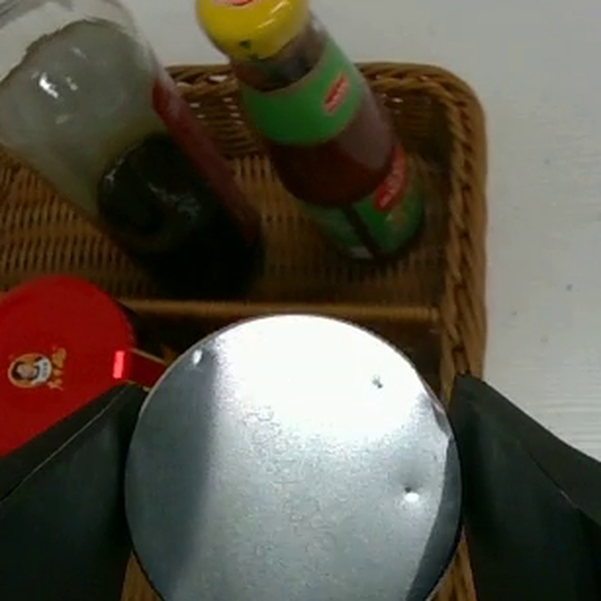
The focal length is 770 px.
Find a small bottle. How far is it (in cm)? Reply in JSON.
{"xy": [335, 153], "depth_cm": 28.4}
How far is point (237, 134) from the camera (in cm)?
41.6
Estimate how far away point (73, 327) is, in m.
0.262
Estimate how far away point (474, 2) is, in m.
0.449
